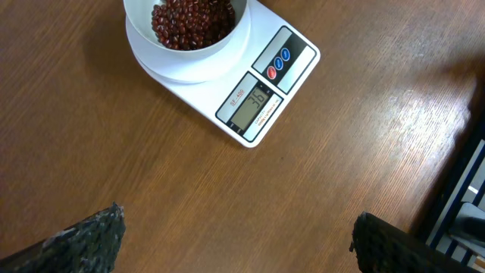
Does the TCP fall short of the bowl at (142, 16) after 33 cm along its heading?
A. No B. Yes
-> A. No
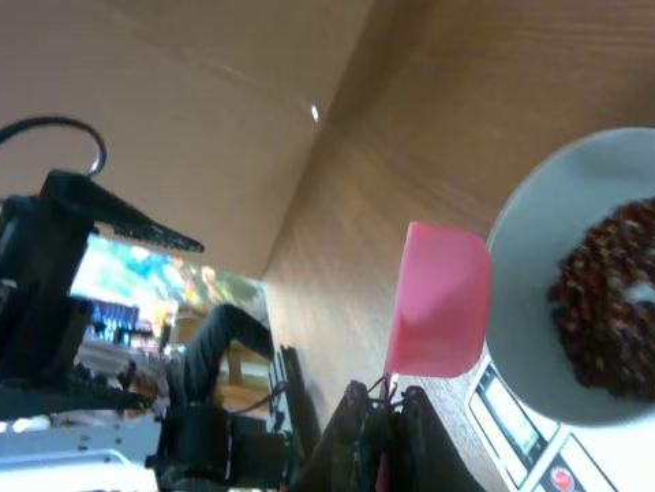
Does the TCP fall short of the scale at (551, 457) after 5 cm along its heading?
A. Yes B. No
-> A. Yes
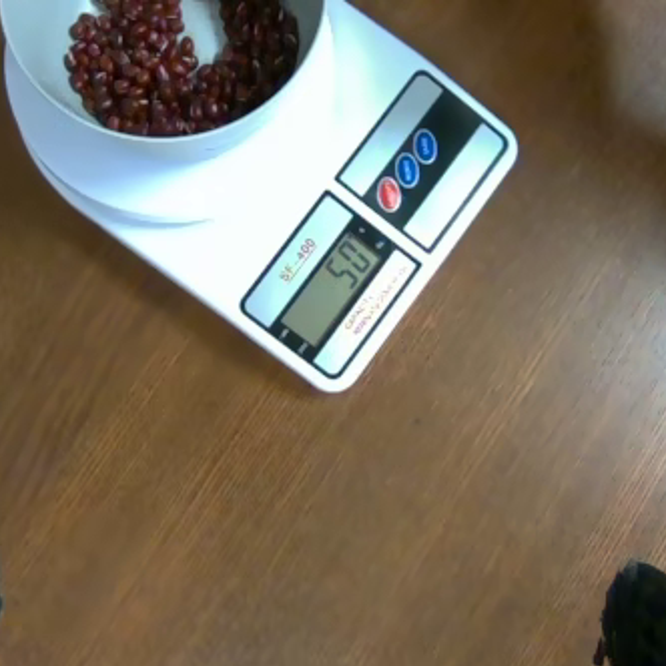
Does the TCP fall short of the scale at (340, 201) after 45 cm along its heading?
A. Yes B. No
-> B. No
